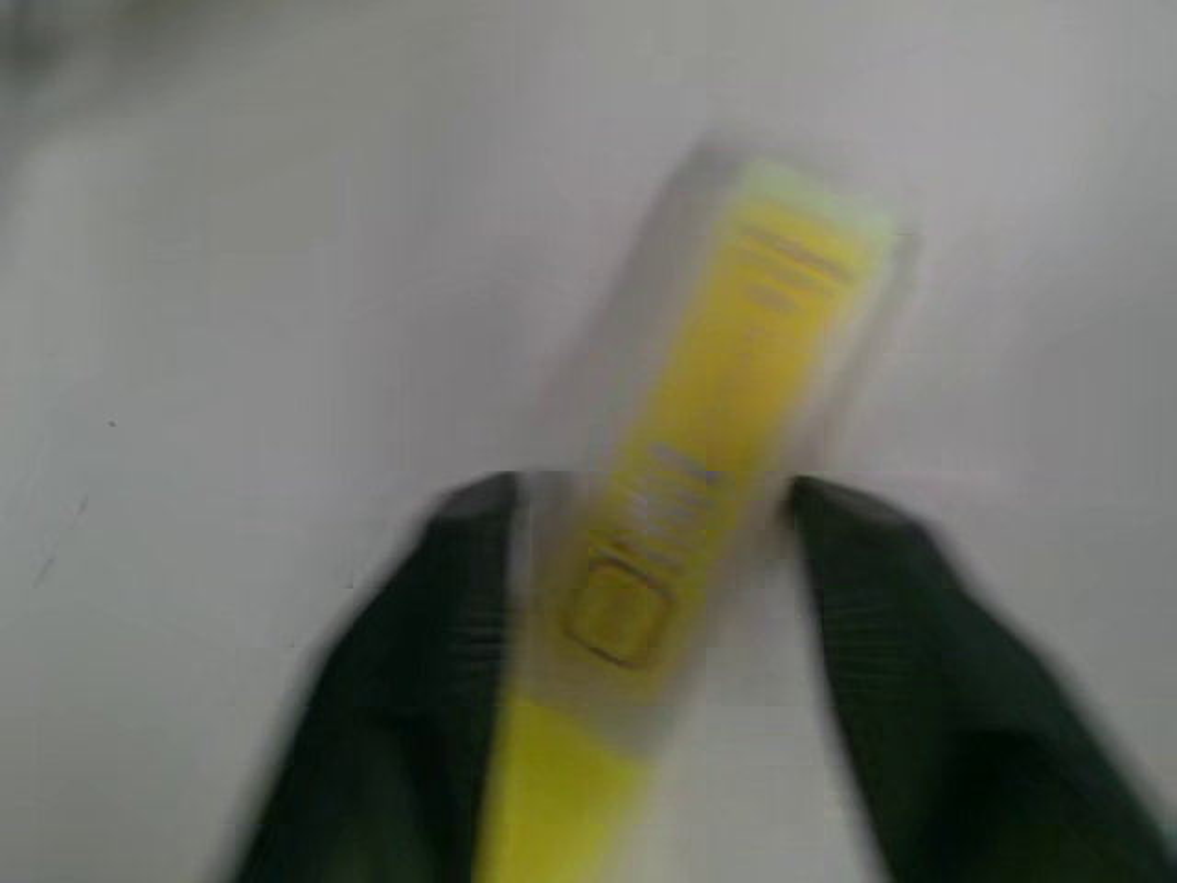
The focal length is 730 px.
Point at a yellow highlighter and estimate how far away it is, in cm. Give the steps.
Location: (769, 267)
Endpoints: (482, 830), (802, 173)
Size in pixels = sqrt((802 - 482)^2 + (830 - 173)^2) = 731 px
Real size: about 9.1 cm
Depth = focal length * real size / size in pixels = 730 * 9.1 / 731 = 9.1 cm
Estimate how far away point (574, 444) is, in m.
0.105
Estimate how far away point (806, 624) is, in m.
0.092
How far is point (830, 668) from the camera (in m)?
0.081
